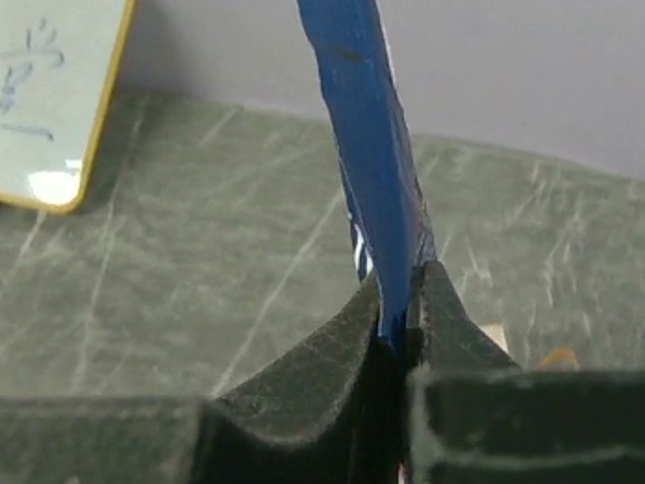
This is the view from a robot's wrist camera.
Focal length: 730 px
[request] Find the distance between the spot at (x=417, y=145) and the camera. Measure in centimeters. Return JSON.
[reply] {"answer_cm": 72.7}
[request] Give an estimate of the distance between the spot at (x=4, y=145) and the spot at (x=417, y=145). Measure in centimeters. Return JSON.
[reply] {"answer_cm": 37.1}
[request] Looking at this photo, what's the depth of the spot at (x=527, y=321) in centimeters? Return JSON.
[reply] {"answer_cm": 61.7}
